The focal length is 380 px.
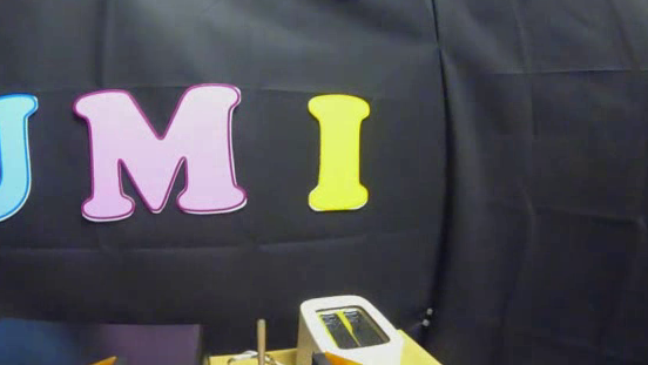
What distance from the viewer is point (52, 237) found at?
714mm

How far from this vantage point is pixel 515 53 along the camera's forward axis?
0.923 metres

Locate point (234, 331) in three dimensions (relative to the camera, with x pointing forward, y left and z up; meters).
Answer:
(0.891, 0.212, -0.436)

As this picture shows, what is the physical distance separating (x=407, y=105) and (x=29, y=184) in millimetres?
1019

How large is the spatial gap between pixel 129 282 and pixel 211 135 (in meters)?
0.447

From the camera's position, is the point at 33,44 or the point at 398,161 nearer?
the point at 33,44

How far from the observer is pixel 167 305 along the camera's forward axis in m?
0.824

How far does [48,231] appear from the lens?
71.0cm

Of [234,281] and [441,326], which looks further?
[441,326]

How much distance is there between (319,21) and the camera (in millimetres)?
975

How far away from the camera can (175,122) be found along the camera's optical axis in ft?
2.711

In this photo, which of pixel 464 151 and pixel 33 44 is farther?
pixel 464 151

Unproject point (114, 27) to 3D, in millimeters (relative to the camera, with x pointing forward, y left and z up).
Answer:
(758, 474, 445)

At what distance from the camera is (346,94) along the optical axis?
3.277 ft

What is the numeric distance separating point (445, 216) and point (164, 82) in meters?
0.892

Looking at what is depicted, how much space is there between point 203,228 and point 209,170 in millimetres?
156

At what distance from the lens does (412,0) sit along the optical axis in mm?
1109

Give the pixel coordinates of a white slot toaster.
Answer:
(346, 340)
